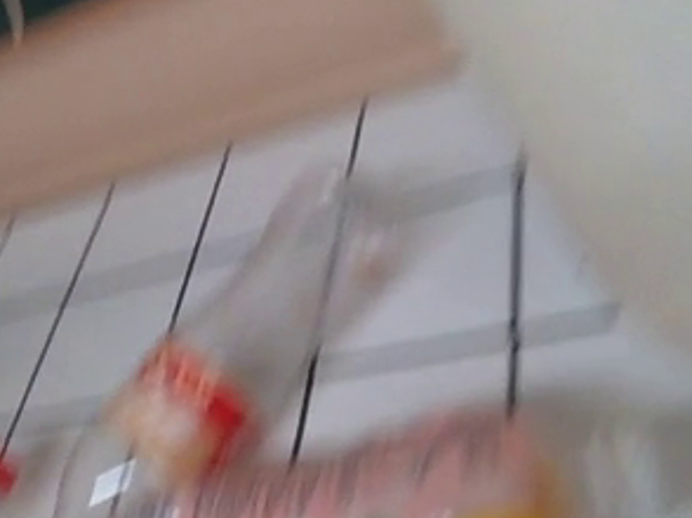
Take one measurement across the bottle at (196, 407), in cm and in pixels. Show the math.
Physical size ≈ 5.9 cm
Endpoints: (144, 363), (248, 451)
Apparent size = √((248 − 144)² + (451 − 363)²) = 136 px
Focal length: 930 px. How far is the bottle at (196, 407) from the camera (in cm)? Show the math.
Depth = focal length × physical size ÷ apparent size = 930 × 5.9 ÷ 136 = 40.3 cm
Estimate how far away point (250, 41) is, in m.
0.597
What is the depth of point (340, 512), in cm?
30.3
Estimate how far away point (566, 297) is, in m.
0.395
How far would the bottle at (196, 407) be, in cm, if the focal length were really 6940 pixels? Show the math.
Depth = focal length × physical size ÷ apparent size = 6940 × 5.9 ÷ 136 = 301.1 cm
